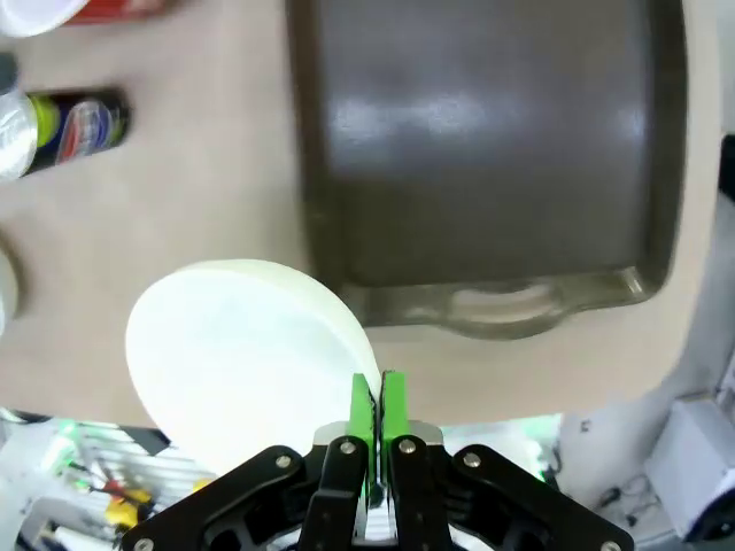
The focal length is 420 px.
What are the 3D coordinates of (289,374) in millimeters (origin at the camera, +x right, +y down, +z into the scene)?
(-35, 38, 172)

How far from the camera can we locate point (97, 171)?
0.280 meters

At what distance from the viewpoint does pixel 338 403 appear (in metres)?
0.173

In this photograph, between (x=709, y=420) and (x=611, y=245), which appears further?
(x=709, y=420)

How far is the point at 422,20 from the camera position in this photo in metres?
0.234

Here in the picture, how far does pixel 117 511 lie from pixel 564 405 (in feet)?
2.581

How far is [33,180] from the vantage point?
279mm

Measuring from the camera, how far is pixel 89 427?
605mm

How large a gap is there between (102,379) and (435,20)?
45.0cm

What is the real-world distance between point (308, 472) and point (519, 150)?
253mm

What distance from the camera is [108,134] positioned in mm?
237

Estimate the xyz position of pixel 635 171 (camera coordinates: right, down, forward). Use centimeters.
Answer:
(20.4, -8.8, 27.2)

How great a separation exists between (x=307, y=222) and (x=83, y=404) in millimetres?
367

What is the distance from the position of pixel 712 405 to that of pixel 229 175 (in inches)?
88.16

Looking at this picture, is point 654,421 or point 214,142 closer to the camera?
point 214,142

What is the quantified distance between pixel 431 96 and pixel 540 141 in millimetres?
84

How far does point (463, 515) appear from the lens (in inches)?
3.78

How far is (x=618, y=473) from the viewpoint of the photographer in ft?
5.732

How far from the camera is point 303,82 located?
24.2 cm

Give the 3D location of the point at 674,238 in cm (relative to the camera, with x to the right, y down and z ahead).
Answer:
(23.8, -3.7, 26.7)

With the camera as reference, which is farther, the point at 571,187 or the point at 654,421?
the point at 654,421
